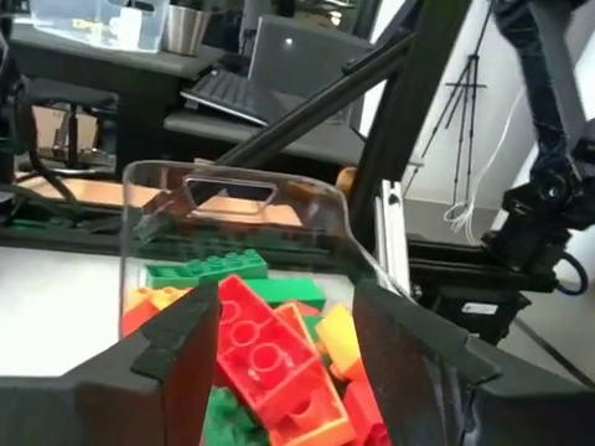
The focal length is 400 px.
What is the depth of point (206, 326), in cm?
8.3
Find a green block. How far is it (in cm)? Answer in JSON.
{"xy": [278, 290], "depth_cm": 29.9}
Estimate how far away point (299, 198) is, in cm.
35.0
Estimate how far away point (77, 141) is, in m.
2.288
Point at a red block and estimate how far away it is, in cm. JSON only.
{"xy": [269, 363], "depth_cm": 16.6}
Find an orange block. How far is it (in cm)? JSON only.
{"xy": [335, 328], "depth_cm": 20.0}
